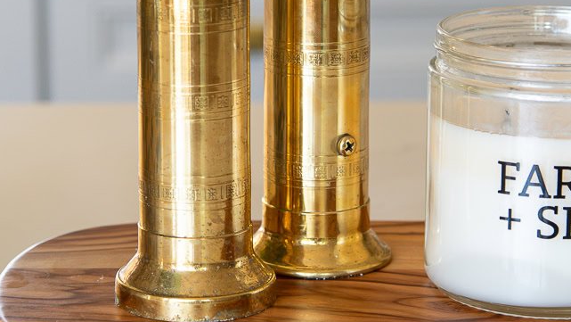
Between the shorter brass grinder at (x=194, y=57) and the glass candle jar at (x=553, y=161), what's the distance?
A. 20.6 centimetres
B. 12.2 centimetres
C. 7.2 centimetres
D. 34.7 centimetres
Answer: B
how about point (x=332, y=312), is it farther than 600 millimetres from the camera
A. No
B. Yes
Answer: B
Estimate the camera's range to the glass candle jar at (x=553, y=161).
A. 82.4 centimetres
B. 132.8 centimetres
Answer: A
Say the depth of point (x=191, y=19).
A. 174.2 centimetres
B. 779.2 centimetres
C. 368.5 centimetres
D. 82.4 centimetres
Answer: D
